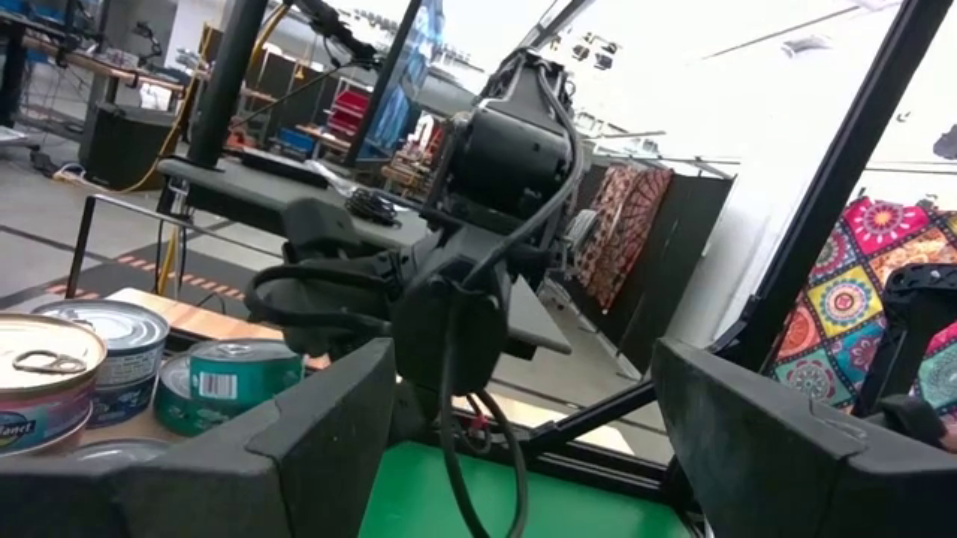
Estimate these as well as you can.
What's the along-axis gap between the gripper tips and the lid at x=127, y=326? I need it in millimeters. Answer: Looking down the gripper's axis, the fingertips are behind the lid at x=127, y=326 by 237 mm.
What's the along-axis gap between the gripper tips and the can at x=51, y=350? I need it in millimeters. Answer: Looking down the gripper's axis, the fingertips are behind the can at x=51, y=350 by 152 mm.
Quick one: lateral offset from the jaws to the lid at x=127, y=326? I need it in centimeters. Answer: The TCP must translate sideways to align with the lid at x=127, y=326, by 28.5 cm to the left.
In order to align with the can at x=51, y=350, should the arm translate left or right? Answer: To grasp the can at x=51, y=350, the jaws have to slide left.
